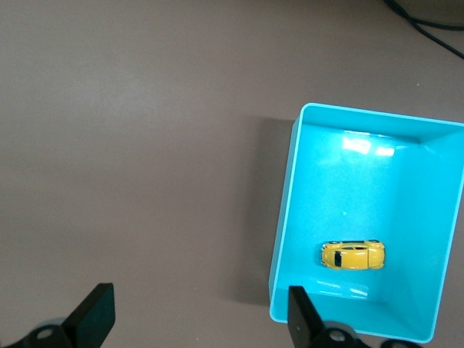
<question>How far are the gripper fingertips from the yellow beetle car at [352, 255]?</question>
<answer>0.39 m.</answer>
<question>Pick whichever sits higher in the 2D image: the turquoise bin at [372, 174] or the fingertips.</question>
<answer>The turquoise bin at [372, 174].</answer>
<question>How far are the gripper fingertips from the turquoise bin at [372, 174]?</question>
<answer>0.44 m.</answer>
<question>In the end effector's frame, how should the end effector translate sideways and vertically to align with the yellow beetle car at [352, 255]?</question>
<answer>Right by 0.22 m; down by 0.09 m.</answer>
